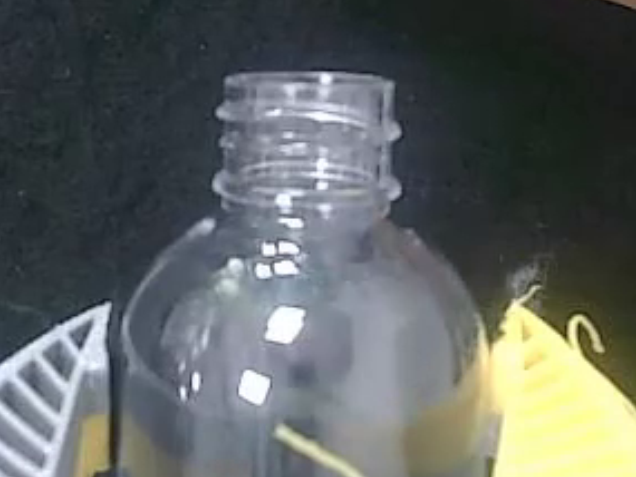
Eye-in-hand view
**how far the uncapped bottle at (306, 154) from the point at (460, 201)
(in cm) Return JSON.**
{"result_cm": 10}

**How far does the uncapped bottle at (306, 154) lie from the point of view of this shot? (in cm) Return JSON.**
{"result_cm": 11}

**What's the range from the camera to the point at (228, 313)? (in cm) Return JSON.**
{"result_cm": 10}

**Let me know the depth of the point at (161, 172). (in cm) Return JSON.**
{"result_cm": 20}

